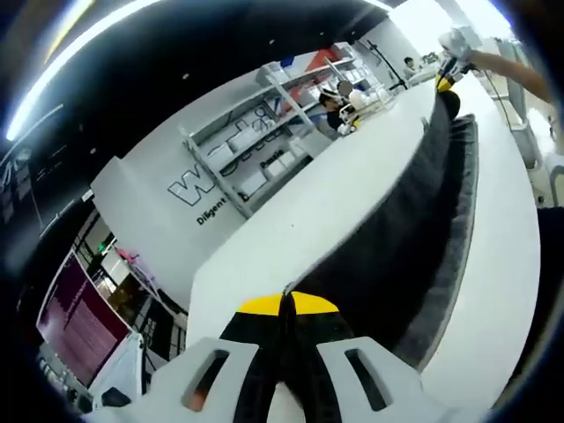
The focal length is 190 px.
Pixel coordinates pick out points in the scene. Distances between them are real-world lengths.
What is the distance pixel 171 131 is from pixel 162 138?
177mm

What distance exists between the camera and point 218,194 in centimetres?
262.8

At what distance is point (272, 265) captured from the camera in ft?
1.482

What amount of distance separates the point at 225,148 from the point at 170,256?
1.709 m

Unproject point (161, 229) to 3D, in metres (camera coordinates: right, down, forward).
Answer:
(-1.744, 0.253, 2.218)

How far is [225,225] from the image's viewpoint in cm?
265.4

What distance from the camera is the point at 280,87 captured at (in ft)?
7.671

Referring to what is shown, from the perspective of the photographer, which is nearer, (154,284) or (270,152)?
(154,284)

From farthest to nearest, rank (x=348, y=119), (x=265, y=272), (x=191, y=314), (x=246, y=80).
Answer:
(x=246, y=80) > (x=348, y=119) > (x=191, y=314) > (x=265, y=272)

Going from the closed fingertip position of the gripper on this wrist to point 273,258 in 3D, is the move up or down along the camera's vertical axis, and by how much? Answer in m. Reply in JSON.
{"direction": "down", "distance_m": 0.072}

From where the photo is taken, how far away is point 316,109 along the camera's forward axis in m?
3.257

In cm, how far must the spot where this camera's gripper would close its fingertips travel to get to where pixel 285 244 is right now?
38.1

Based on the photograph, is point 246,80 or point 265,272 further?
point 246,80

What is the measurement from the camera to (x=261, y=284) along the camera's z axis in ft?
1.353

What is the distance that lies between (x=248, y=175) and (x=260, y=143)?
59.3cm

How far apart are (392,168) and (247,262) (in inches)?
20.14

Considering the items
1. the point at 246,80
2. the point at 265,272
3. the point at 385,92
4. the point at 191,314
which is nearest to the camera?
the point at 265,272

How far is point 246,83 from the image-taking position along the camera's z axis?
2812mm

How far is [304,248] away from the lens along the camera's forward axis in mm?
419

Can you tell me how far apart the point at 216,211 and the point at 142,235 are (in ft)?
3.929

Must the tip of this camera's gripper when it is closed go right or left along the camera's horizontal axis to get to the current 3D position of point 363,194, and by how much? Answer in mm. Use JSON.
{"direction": "right", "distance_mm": 194}

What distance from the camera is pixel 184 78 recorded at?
1749 mm

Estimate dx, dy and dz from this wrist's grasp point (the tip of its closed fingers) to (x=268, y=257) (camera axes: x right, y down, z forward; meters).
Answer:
(-0.044, 0.076, 0.377)

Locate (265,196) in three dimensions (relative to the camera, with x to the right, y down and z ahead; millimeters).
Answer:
(-293, -232, 2775)

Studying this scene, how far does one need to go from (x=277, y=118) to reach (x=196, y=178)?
1.710 m

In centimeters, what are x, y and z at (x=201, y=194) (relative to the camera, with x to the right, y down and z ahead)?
(-122.1, -25.2, 252.4)

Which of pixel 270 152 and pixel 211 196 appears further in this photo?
pixel 270 152
